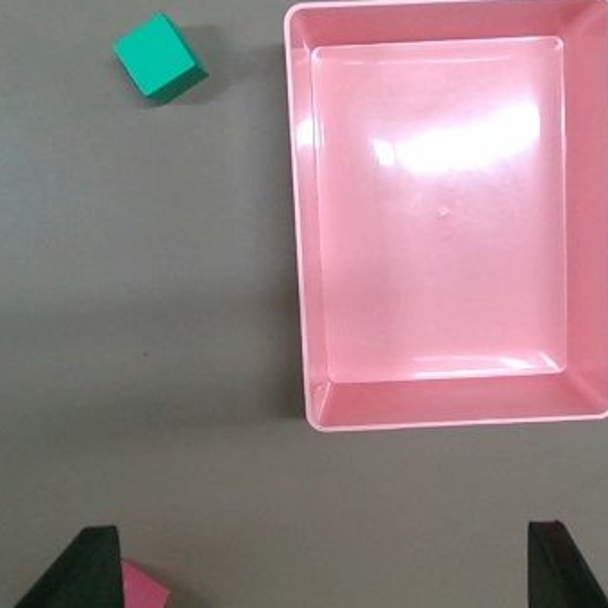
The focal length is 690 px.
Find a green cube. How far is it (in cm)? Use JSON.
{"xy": [158, 56], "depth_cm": 55.2}
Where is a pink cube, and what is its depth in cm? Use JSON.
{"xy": [145, 599], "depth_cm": 64.3}
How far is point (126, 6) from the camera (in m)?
0.589
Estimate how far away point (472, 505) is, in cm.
65.0
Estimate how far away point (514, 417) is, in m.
0.557
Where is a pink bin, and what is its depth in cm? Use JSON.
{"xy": [456, 118], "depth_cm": 60.1}
